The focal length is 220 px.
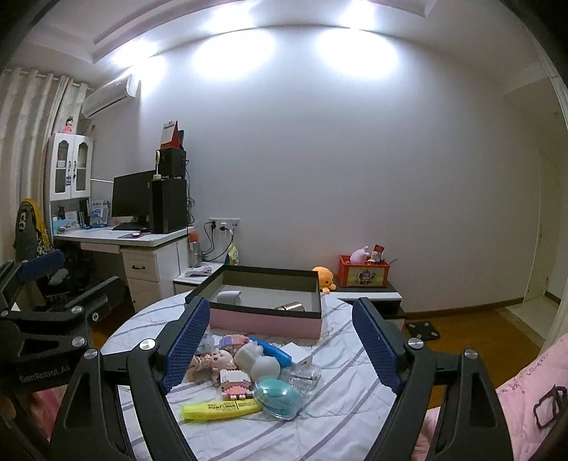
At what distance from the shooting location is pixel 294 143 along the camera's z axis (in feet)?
4.650

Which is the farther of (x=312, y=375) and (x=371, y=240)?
(x=371, y=240)

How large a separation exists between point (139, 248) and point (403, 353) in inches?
53.73

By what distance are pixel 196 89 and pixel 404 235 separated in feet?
6.678

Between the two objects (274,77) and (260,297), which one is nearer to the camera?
(260,297)

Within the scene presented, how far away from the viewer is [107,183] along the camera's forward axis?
1.660 metres

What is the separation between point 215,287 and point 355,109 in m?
1.511

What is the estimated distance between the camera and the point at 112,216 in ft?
4.918

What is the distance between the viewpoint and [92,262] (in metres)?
1.808

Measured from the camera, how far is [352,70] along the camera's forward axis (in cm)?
123.6

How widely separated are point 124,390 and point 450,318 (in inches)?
88.28

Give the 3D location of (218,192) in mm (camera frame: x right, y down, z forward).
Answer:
(-454, -372, 1544)

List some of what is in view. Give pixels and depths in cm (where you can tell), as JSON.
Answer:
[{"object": "clear glass bottle", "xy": [302, 376]}, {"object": "tray", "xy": [266, 323], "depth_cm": 39.3}, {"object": "blue pen", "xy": [271, 349], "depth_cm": 31.3}]

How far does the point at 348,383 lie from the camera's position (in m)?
0.263

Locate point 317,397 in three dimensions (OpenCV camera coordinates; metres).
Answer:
(0.052, 0.211, 0.242)

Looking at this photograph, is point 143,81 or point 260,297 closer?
point 260,297

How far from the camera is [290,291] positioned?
593mm

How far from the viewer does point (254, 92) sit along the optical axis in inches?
53.47
